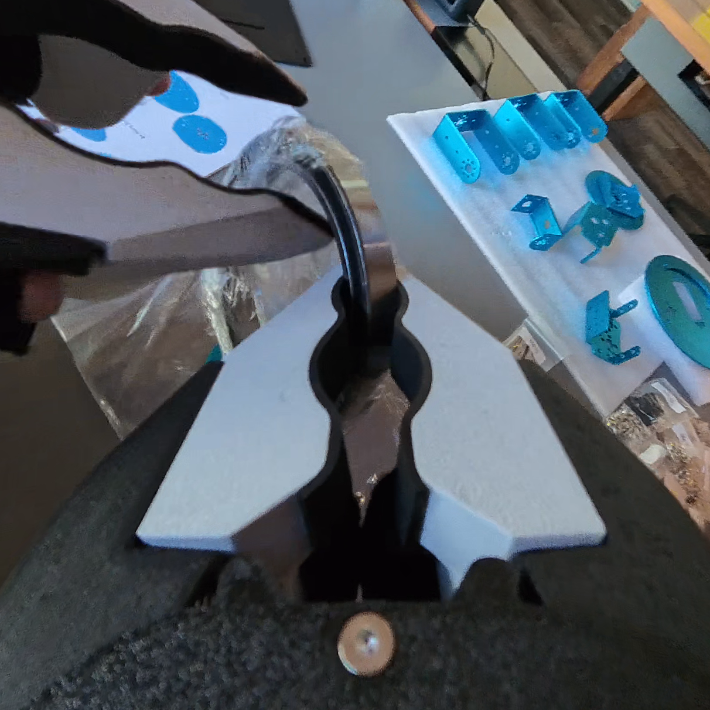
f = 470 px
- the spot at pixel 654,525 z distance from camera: 6.5 cm.
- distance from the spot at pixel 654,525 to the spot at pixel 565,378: 32.2 cm.
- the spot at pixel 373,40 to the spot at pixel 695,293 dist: 40.6 cm.
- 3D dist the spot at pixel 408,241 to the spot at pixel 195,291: 16.5 cm.
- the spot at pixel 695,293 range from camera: 44.2 cm.
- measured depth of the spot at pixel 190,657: 5.2 cm.
